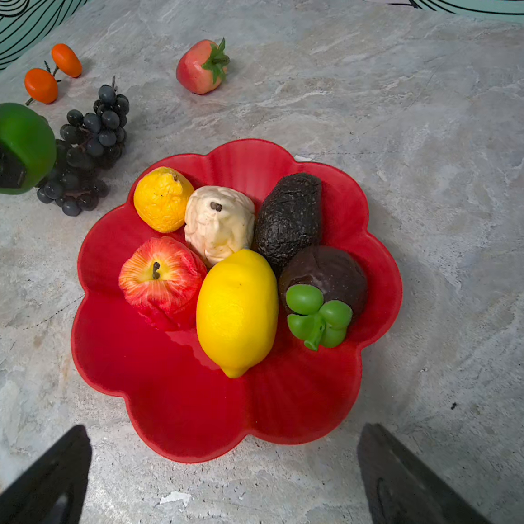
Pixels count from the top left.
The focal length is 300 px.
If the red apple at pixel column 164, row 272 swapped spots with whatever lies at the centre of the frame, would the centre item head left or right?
left
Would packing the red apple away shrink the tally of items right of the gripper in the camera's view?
no
